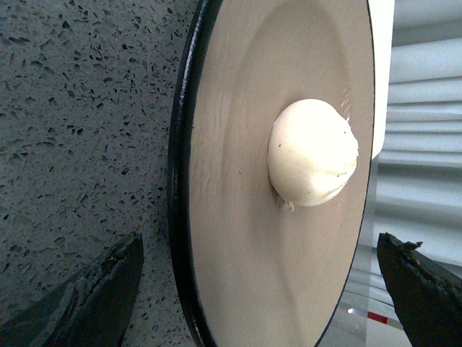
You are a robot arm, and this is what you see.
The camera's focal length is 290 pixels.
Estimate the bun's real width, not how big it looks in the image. 4.5 cm
